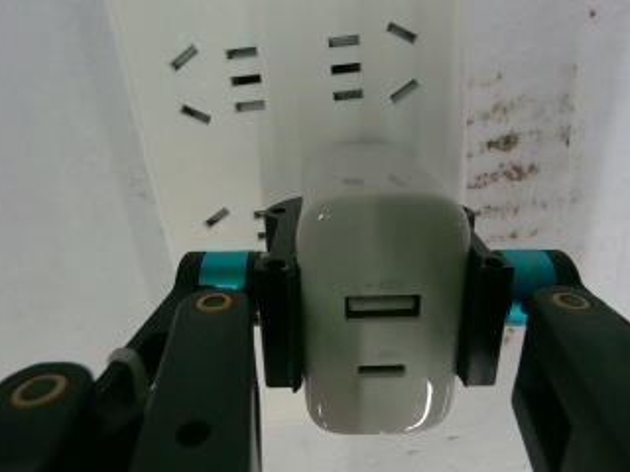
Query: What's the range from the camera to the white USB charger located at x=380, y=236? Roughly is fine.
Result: About 8 centimetres
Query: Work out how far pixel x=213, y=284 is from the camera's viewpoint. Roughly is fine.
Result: About 9 centimetres
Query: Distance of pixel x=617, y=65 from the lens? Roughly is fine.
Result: About 13 centimetres
